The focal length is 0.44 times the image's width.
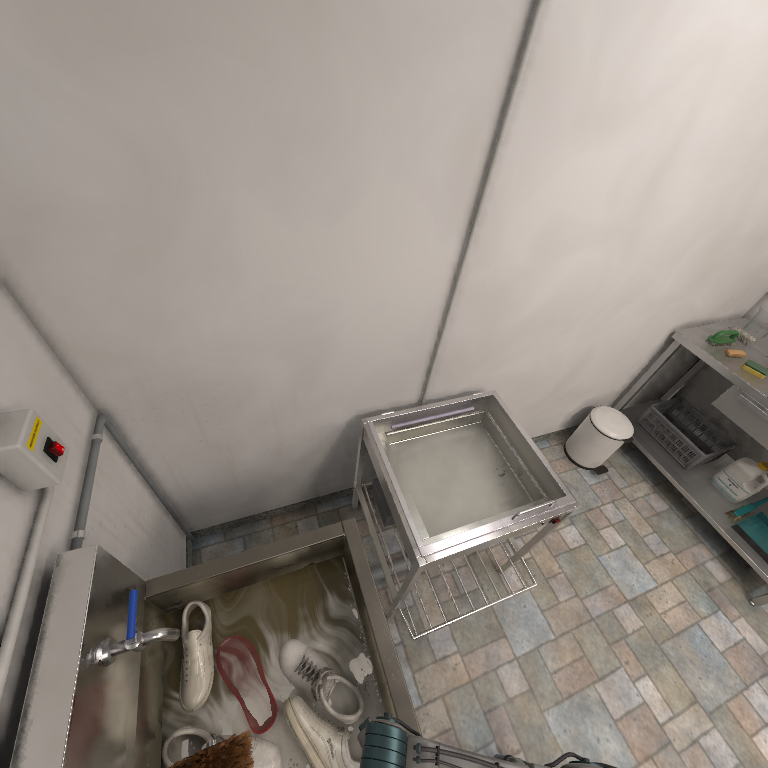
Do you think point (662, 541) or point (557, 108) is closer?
point (557, 108)

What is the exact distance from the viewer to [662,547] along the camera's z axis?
203.4cm

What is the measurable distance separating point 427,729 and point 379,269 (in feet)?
5.69

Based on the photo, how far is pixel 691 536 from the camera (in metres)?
2.10

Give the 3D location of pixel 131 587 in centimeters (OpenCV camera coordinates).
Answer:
(-59.4, 47.9, 84.5)

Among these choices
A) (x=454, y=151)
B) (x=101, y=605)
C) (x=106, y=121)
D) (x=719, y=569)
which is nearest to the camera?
(x=106, y=121)

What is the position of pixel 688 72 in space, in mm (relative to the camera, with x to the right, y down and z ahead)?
(796, -814, 939)

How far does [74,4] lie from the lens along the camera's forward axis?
533mm

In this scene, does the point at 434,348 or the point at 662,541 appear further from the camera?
the point at 662,541

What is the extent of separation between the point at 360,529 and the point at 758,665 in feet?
6.48

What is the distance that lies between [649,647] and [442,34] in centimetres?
243.9

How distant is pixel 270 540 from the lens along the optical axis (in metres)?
1.82

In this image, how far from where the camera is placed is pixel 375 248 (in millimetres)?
991

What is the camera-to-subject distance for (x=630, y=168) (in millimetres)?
1094

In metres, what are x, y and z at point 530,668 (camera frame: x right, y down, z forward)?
(0.644, 1.250, 1.578)

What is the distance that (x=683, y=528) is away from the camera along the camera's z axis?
2.13 m

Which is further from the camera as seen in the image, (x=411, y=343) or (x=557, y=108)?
(x=411, y=343)

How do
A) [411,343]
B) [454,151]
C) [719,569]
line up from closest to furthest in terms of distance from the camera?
[454,151] → [411,343] → [719,569]

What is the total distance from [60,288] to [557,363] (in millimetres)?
1872

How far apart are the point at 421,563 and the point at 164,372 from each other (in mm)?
949

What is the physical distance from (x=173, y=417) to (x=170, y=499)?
1.719ft

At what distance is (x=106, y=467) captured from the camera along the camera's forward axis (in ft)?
3.46

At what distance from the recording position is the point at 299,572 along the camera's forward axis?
44.58 inches
